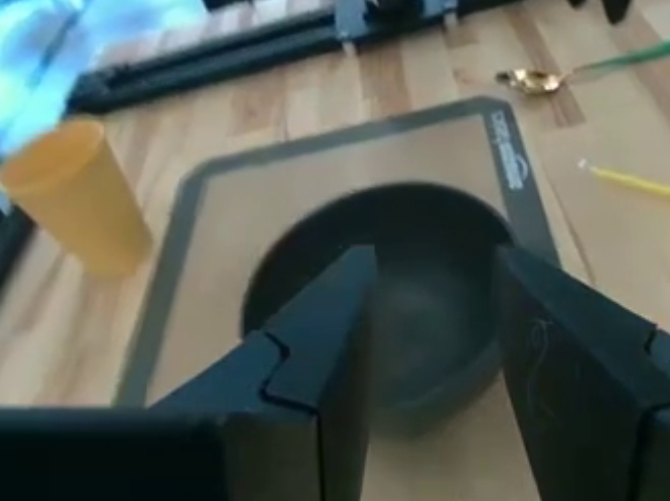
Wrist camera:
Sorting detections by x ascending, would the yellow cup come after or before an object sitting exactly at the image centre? before
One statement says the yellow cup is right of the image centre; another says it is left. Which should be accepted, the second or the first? the second
